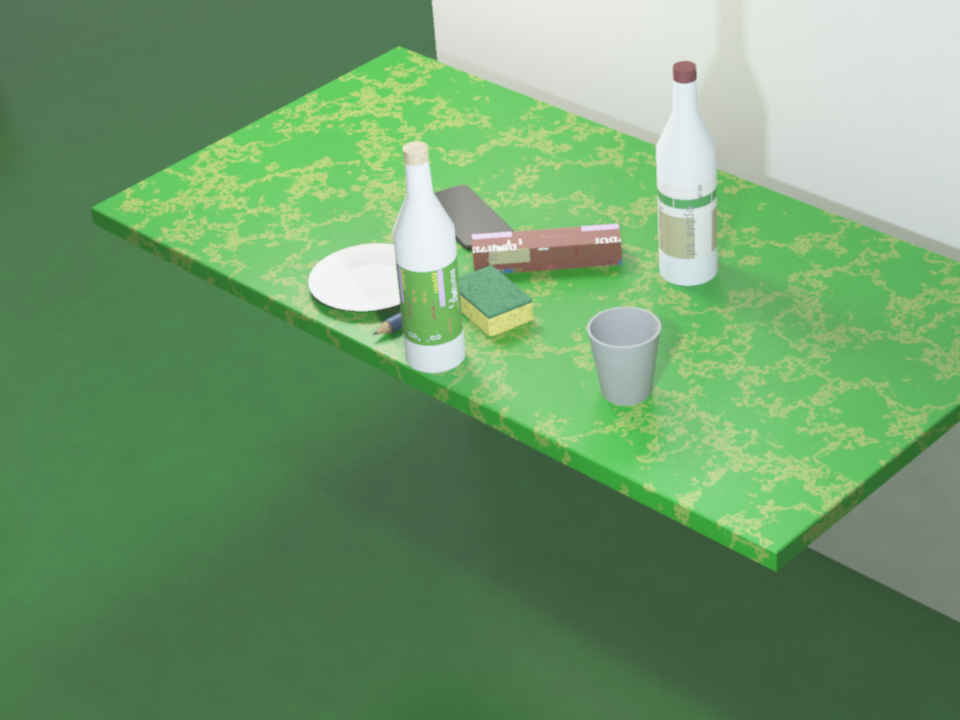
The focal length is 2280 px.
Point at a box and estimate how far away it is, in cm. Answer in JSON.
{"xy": [548, 249], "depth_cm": 301.2}
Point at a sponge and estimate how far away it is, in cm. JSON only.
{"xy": [494, 301], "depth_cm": 291.7}
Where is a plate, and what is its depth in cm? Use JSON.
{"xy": [357, 278], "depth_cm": 304.0}
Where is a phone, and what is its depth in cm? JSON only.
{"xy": [469, 214], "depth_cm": 314.8}
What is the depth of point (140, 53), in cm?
520.8
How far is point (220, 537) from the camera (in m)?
3.730
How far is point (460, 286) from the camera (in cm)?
295.2
